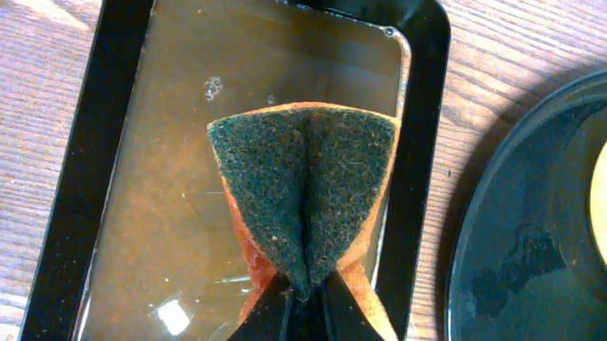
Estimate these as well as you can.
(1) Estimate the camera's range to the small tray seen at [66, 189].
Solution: 14.4 cm
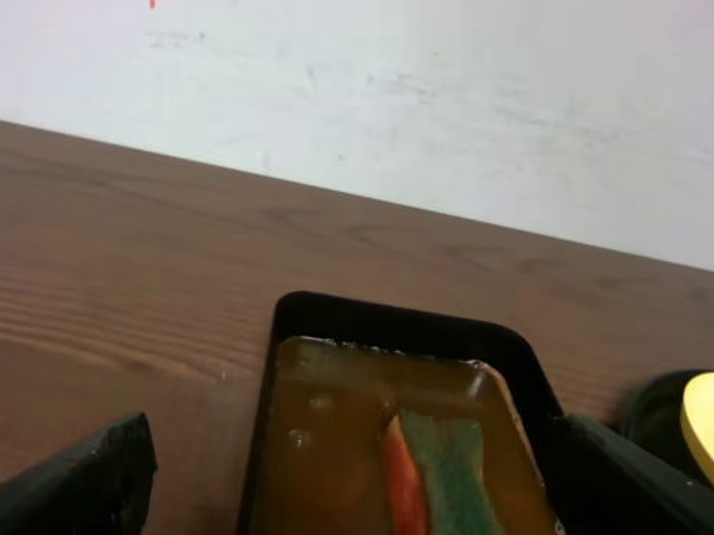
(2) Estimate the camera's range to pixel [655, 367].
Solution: 44.0 cm
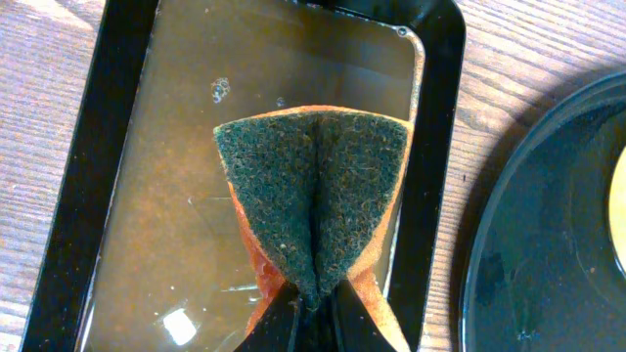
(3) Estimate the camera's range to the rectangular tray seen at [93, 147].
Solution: 15.5 cm
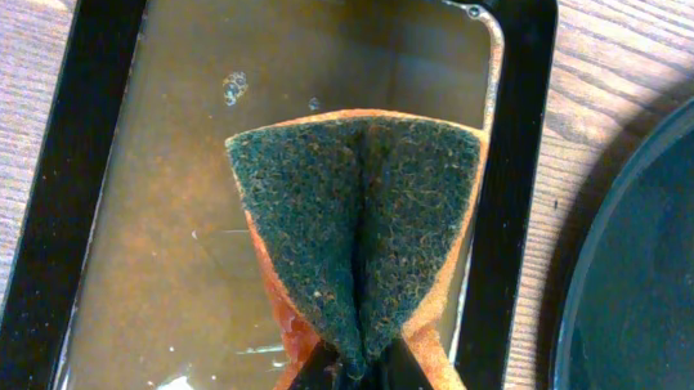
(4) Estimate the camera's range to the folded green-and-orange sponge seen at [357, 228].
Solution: 8.9 cm
